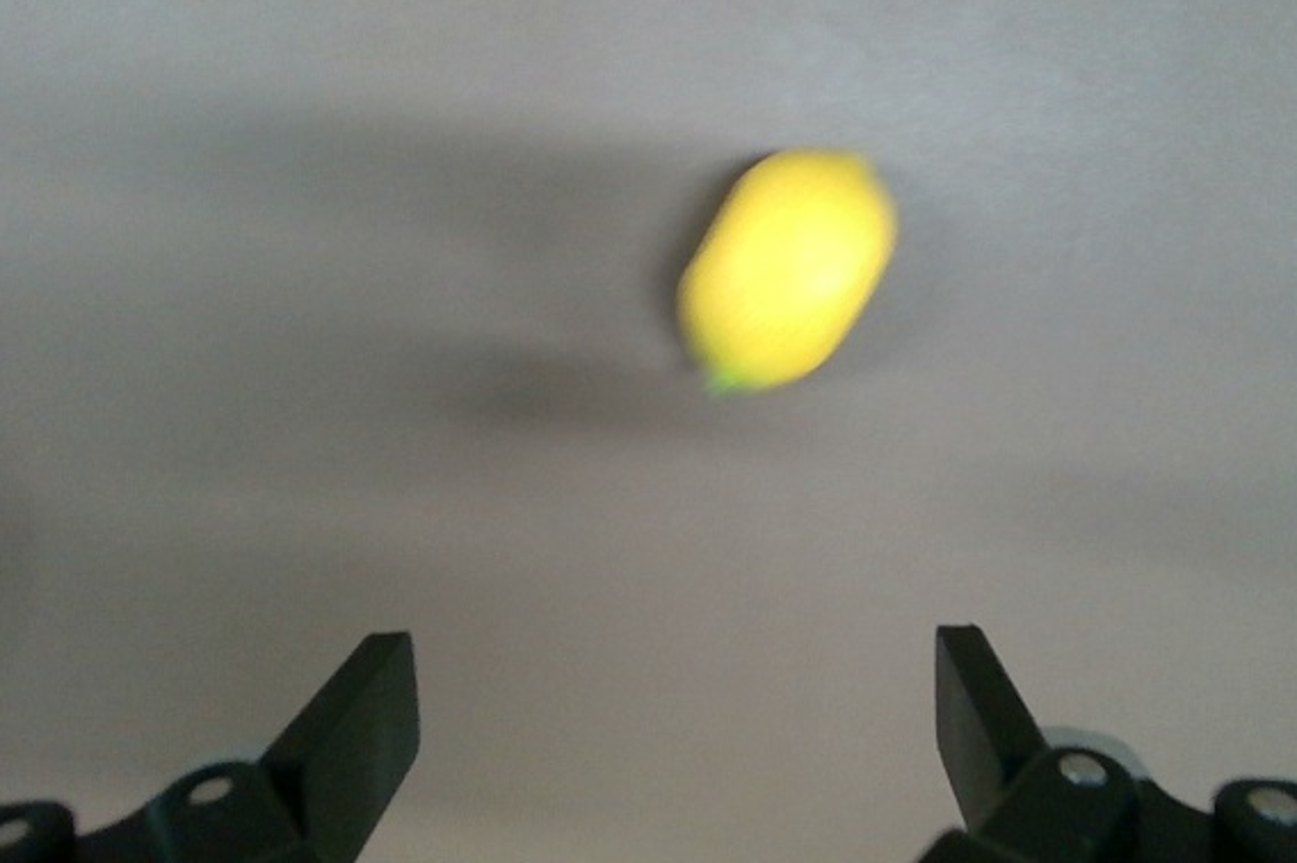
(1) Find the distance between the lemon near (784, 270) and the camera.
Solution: 27.3 cm, roughly.
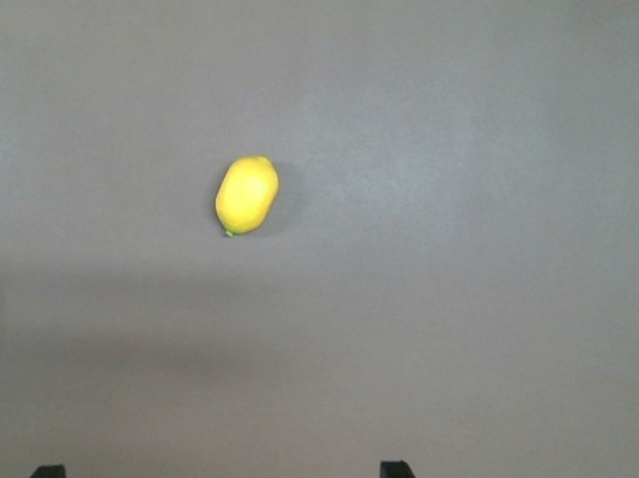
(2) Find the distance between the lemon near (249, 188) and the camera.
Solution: 53.9 cm, roughly.
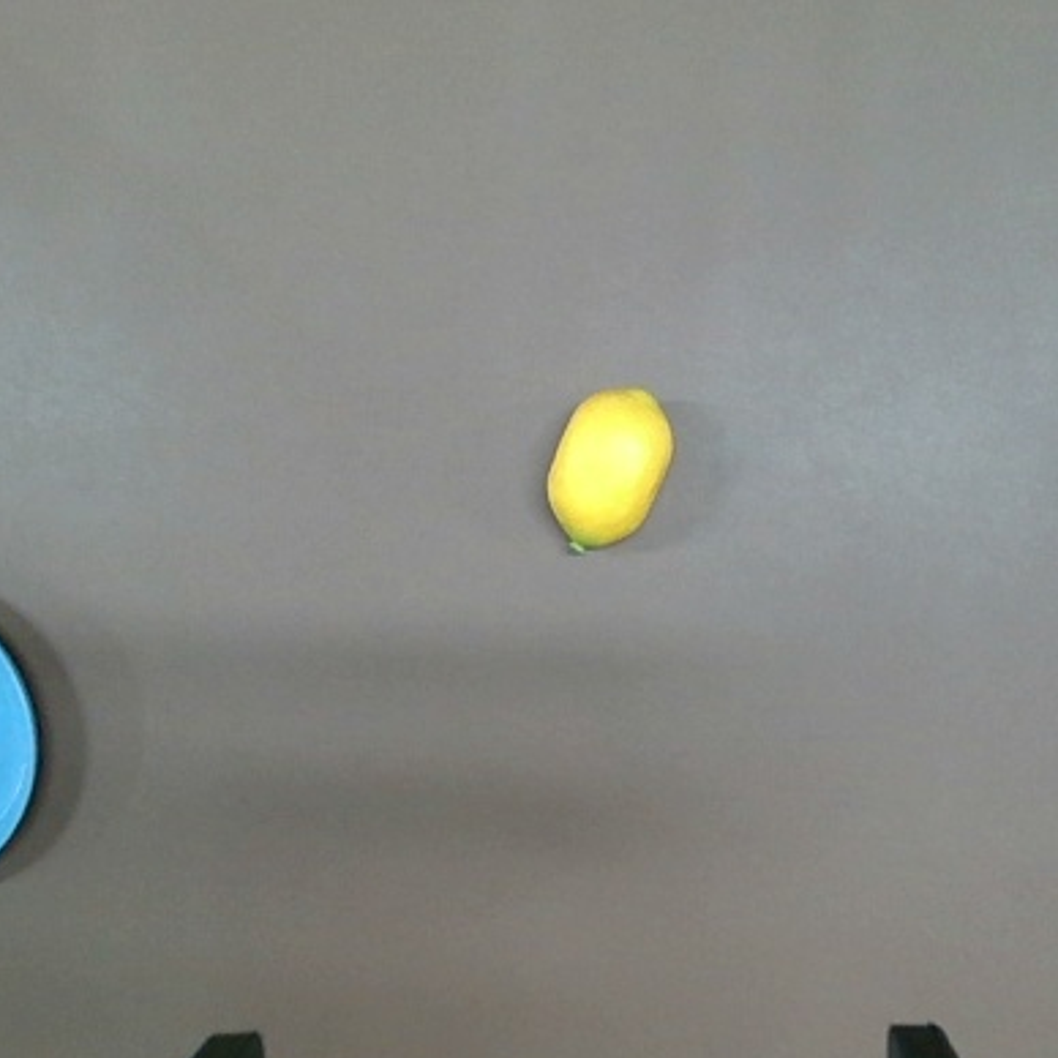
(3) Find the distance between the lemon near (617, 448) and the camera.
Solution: 53.1 cm, roughly.
